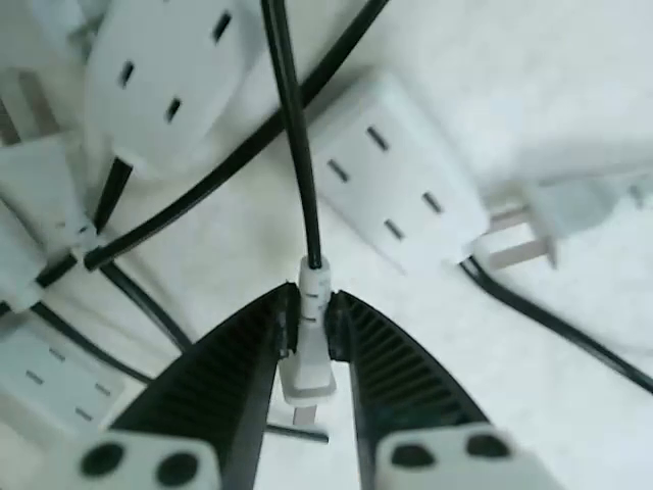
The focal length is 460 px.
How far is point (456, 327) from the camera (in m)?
0.168
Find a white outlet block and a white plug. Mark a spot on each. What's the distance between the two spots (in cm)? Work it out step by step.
White outlet block: pixel (389, 170), depth ≈ 12.0 cm
White plug: pixel (168, 61), depth ≈ 10.5 cm
Gap across the image ≈ 5.7 cm
Depth gap = 12.0 − 10.5 = 1.5 cm
Straight-line distance = √(gap across the image² + depth gap²) = √(5.7² + 1.5²) = 5.9 cm
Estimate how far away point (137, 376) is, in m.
0.190
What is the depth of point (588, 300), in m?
0.159
